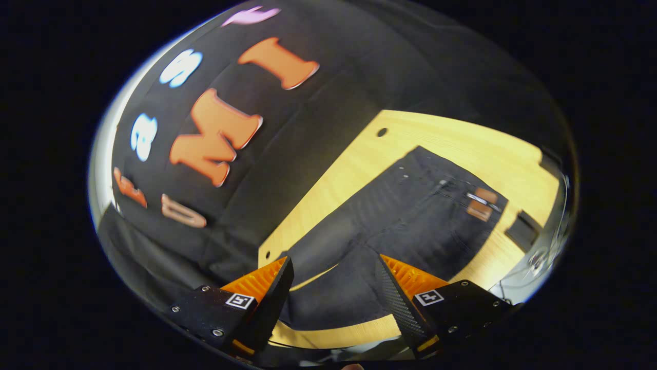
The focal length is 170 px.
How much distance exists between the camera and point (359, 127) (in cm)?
73.7

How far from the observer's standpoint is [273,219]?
0.843 metres

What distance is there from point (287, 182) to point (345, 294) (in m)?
0.593

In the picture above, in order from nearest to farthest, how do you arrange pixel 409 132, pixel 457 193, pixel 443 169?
pixel 457 193
pixel 443 169
pixel 409 132

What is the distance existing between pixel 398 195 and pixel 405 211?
69 millimetres

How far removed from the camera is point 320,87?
1.824 feet

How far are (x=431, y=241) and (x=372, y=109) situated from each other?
0.718 meters

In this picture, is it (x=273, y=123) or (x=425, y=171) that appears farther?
(x=273, y=123)

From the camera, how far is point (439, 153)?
36.6 centimetres

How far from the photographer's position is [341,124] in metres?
0.694

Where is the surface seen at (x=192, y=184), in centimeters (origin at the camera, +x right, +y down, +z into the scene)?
(-61.8, -2.3, 55.2)

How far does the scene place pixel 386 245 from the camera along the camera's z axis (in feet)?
1.063

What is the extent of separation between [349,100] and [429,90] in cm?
41.3

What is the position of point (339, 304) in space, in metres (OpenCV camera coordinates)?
(0.024, 0.310, 0.296)

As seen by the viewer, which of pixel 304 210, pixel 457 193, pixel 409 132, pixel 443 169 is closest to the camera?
pixel 457 193

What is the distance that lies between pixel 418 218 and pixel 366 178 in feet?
0.921

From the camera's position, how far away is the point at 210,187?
60.0 cm

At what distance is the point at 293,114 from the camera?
0.584 m

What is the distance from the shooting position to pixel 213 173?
570 mm

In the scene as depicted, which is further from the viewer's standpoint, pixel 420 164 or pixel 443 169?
pixel 420 164

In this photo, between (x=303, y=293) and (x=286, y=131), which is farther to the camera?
(x=286, y=131)

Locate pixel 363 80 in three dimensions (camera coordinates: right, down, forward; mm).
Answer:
(158, -577, 598)

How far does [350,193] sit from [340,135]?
0.338 metres
